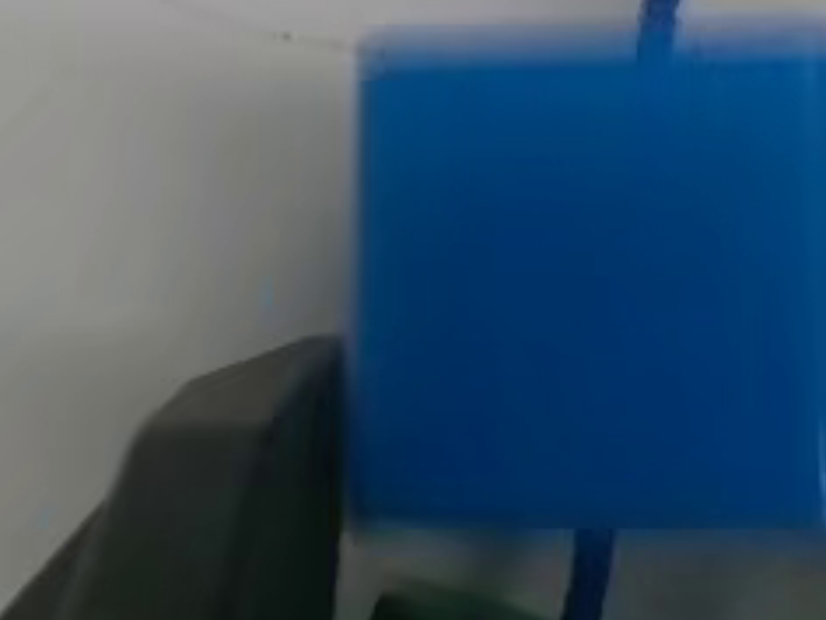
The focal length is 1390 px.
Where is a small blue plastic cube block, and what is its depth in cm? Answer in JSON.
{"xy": [603, 338], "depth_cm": 8.4}
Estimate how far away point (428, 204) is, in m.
0.088
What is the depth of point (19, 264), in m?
0.111
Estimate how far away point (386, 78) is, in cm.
9.0
